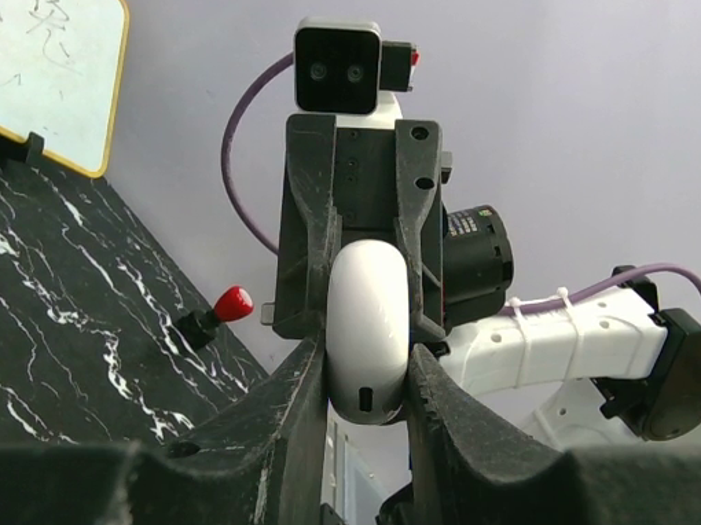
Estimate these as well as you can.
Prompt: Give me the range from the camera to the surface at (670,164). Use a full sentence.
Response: The surface at (670,164) is at a depth of 68.6 cm.

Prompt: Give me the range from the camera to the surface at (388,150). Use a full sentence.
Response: The surface at (388,150) is at a depth of 25.5 cm.

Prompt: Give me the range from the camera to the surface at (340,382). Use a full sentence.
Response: The surface at (340,382) is at a depth of 12.8 cm.

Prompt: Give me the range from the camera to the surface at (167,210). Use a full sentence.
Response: The surface at (167,210) is at a depth of 69.5 cm.

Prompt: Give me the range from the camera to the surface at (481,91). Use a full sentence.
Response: The surface at (481,91) is at a depth of 66.2 cm.

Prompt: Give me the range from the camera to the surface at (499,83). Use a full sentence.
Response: The surface at (499,83) is at a depth of 65.9 cm.

